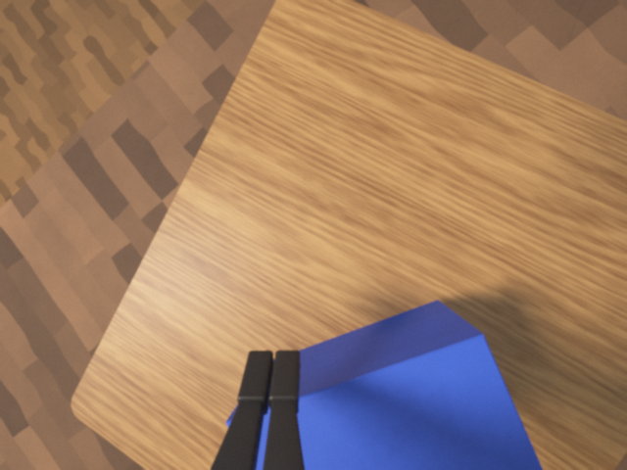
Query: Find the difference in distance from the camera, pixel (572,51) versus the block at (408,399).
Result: Approx. 42 millimeters.
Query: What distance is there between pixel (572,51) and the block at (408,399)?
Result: Approx. 197 millimeters.
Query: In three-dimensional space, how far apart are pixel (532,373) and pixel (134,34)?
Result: Approx. 1412 millimeters.
